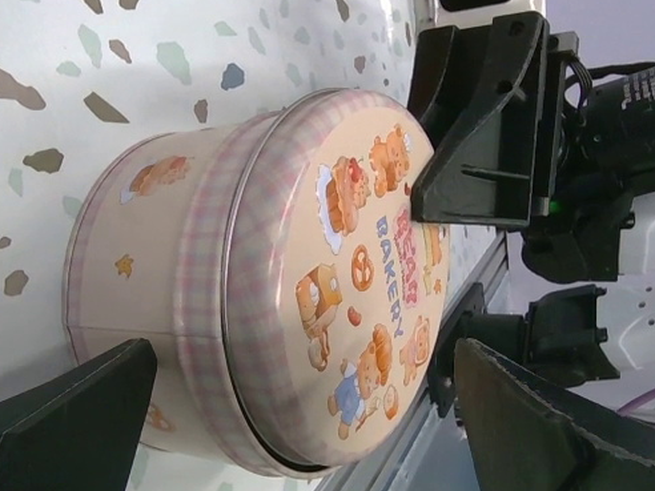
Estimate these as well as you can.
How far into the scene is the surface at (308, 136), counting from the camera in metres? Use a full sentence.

Relative to the camera, the surface at (308, 136) sits at a depth of 0.153 m.

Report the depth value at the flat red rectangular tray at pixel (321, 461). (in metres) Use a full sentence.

I can't spot any flat red rectangular tray.

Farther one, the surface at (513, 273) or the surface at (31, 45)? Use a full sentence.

Of the surface at (513, 273) and the surface at (31, 45), the one sitting further away is the surface at (513, 273).

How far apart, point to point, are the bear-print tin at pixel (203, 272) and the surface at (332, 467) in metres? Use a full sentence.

The distance separating the bear-print tin at pixel (203, 272) and the surface at (332, 467) is roughly 0.089 m.

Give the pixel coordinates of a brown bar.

I don't see the brown bar anywhere in the frame.

